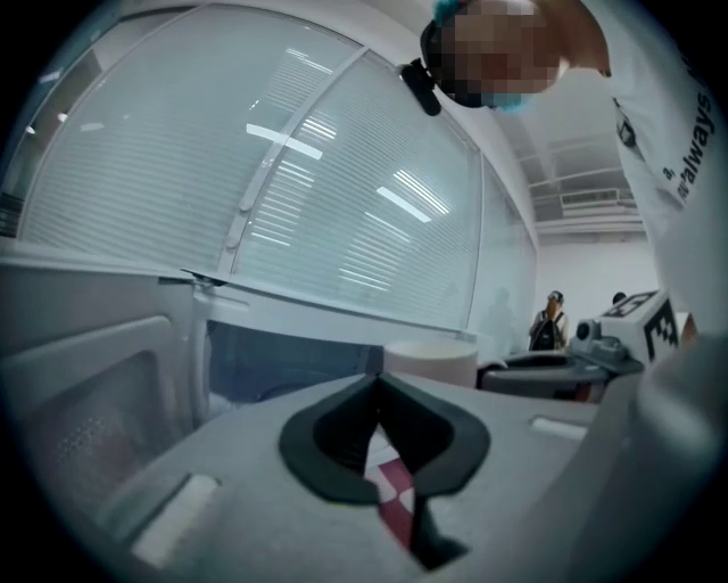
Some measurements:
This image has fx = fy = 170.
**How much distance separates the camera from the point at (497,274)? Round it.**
It's about 111 centimetres away.

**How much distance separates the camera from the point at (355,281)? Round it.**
It's about 55 centimetres away.

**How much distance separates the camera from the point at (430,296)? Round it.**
It's about 73 centimetres away.

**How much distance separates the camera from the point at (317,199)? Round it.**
It's about 47 centimetres away.

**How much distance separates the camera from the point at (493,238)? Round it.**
It's about 105 centimetres away.

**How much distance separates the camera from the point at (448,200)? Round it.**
It's about 77 centimetres away.

